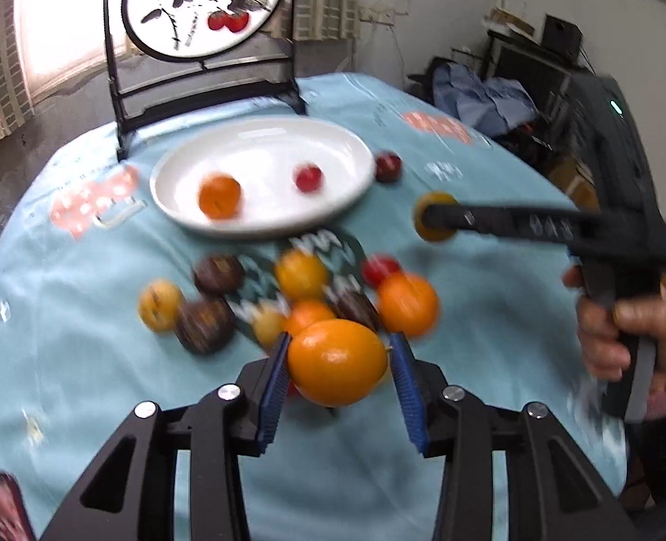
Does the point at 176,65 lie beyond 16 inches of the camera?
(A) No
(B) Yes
(B) Yes
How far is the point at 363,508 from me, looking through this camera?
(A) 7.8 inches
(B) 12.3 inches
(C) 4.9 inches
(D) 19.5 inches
(C) 4.9 inches
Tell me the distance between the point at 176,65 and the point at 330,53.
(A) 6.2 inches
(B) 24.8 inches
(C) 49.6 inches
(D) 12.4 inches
(B) 24.8 inches
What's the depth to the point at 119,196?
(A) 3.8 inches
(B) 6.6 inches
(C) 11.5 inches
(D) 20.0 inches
(C) 11.5 inches
